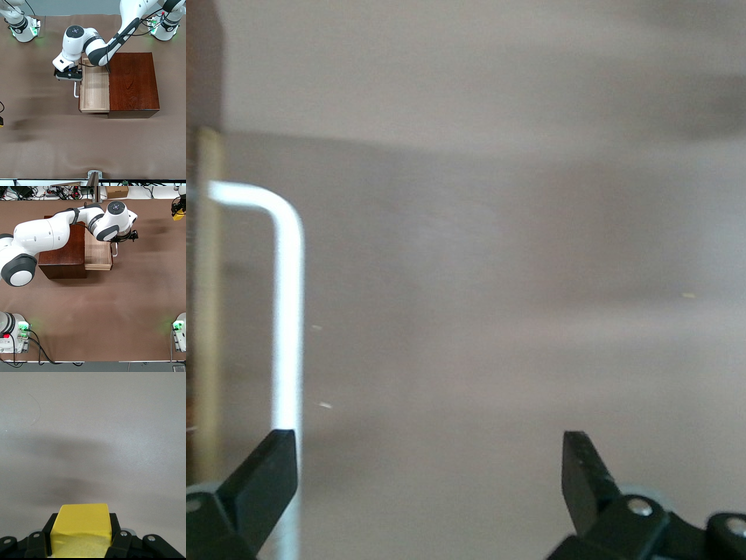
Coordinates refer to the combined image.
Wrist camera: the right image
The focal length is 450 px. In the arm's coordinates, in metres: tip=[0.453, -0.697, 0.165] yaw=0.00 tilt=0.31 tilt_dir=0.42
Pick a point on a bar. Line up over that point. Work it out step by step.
Bar: pixel (285, 339)
Where the gripper would land: (379, 379)
Gap right in the image ≈ -0.065 m
Gap up in the image ≈ 0.032 m
Image right, in the arm's axes = (cos(yaw), sin(yaw)) = (cos(0.00), sin(0.00)) = (1.000, 0.000)
Image up, in the arm's axes = (-sin(yaw), cos(yaw)) = (0.000, 1.000)
Move = gap right · image right + gap up · image up = -0.065 · (1.000, 0.000) + 0.032 · (0.000, 1.000) = (-0.065, 0.032) m
Goal = tip + move = (0.453, -0.697) + (-0.065, 0.032) = (0.388, -0.665) m
Length of the move = √((-0.065)² + 0.032²) = 0.072 m
Already lined up (within 0.02 m)? 0.072 ≥ 0.02, so no
